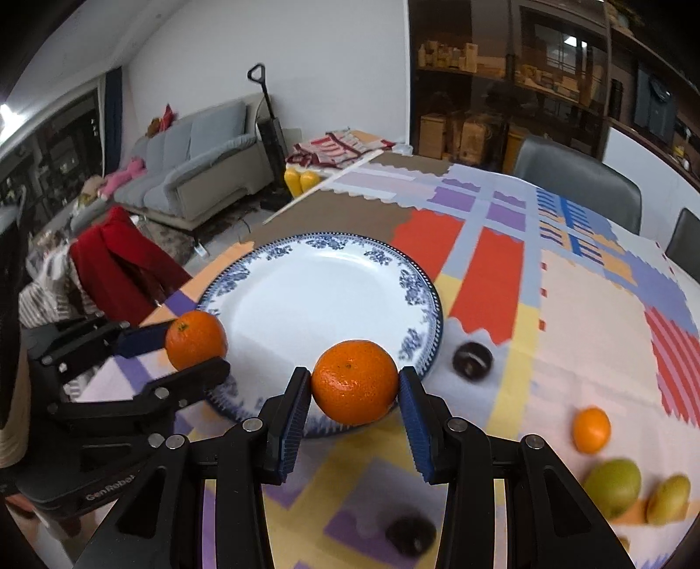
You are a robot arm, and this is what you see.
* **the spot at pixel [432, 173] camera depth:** 46 centimetres
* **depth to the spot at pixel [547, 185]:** 44 centimetres
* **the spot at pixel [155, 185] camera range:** 171 centimetres
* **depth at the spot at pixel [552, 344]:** 19 centimetres
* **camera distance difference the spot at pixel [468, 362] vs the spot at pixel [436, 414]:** 9 centimetres
